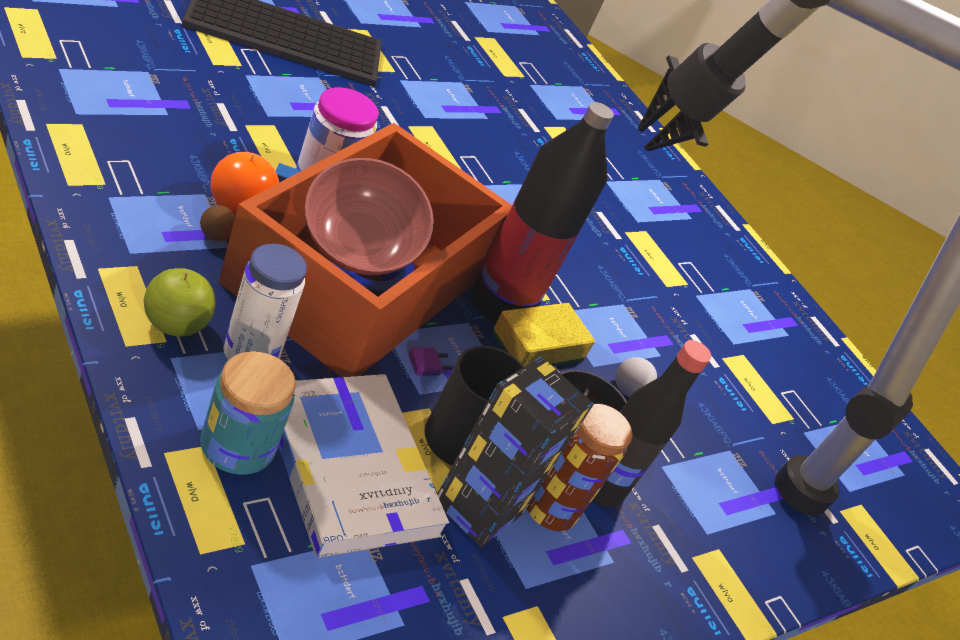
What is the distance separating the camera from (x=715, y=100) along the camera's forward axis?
119.8 cm

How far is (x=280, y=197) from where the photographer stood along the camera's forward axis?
1.18m

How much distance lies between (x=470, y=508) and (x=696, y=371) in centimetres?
26.8

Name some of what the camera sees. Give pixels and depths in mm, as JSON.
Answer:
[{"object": "jar", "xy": [248, 412], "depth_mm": 972}, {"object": "bowl", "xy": [368, 216], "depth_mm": 1224}]

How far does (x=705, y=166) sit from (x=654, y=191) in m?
1.74

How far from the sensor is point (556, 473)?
1.08m

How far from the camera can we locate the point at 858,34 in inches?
133.94

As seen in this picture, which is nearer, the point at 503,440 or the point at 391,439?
the point at 503,440

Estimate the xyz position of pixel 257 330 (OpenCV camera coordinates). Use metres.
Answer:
(-0.231, 0.011, 1.085)

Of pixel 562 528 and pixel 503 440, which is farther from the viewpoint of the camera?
pixel 562 528

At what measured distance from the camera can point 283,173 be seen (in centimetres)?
136.3

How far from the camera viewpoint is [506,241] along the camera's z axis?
1275 millimetres

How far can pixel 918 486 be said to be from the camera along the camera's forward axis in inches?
55.52

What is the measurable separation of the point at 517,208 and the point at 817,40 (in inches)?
101.76

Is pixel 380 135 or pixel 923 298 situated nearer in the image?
pixel 923 298

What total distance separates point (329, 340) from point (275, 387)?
180 mm

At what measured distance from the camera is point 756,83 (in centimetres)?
361.8

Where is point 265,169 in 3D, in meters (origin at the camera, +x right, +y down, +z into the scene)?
(-0.262, -0.184, 1.274)
